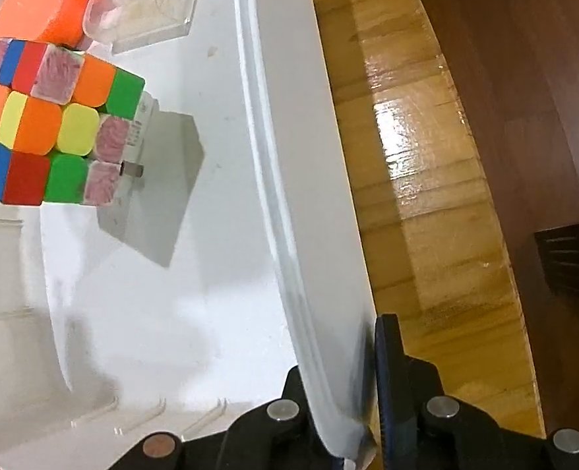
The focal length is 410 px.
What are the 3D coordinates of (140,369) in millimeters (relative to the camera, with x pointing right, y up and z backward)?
(-79, -68, -192)

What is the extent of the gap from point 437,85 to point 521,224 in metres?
0.668

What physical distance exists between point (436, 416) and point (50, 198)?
0.457 ft

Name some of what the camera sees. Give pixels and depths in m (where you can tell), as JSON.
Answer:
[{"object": "puzzle cube", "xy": [47, 128], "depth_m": 0.118}, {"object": "clear plastic box", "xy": [146, 9]}, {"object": "orange round case", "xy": [40, 2]}, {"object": "white bin", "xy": [251, 128]}]

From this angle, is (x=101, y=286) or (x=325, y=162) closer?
(x=325, y=162)

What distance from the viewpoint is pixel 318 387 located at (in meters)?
0.068

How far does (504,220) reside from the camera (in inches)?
27.42

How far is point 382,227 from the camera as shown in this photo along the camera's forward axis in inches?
5.73

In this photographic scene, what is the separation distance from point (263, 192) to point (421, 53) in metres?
0.109

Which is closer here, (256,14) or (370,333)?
(256,14)

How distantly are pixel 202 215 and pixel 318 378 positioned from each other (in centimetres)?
12.2

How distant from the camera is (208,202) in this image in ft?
0.578

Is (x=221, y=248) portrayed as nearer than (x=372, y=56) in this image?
No

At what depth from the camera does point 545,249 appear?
601mm

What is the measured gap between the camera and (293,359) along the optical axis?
159 millimetres

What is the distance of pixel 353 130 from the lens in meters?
0.150

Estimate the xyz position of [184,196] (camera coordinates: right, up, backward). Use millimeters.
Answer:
(-48, 17, -181)

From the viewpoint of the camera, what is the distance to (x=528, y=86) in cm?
68.1
